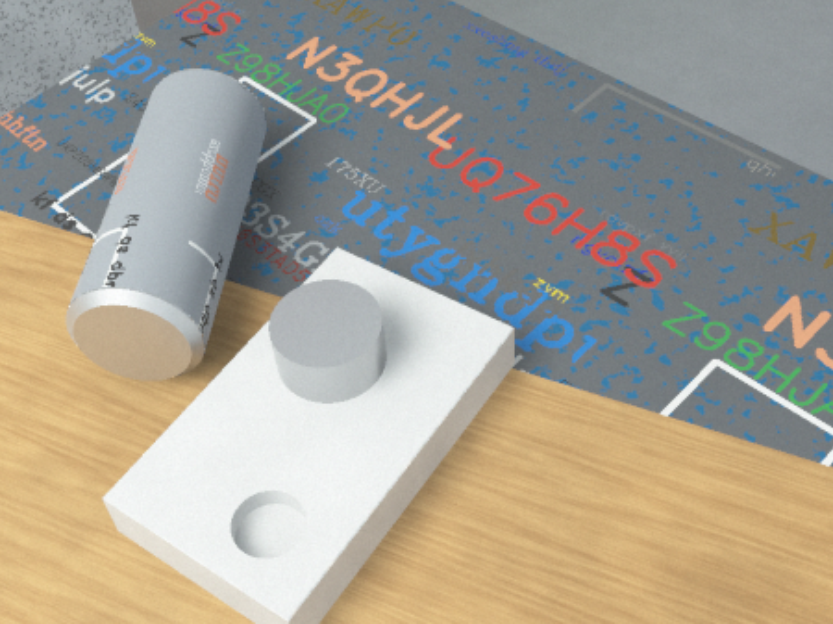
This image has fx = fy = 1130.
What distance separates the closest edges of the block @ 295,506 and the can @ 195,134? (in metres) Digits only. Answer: 0.013
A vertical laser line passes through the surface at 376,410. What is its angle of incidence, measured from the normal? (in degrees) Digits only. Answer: 0
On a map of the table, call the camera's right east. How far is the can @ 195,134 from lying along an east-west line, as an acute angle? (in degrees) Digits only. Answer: 84
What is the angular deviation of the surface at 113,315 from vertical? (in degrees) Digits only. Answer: 0
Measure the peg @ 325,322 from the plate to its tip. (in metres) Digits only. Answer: 0.021
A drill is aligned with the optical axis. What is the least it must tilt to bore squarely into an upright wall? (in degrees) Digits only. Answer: 50
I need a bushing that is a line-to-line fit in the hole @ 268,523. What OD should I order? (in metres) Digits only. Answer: 0.025
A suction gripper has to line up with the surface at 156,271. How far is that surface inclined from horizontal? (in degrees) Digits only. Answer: 25
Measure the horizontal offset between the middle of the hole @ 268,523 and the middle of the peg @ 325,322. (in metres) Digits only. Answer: 0.070
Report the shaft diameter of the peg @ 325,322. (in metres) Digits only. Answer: 0.040
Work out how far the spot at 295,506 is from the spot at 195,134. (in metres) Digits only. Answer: 0.162
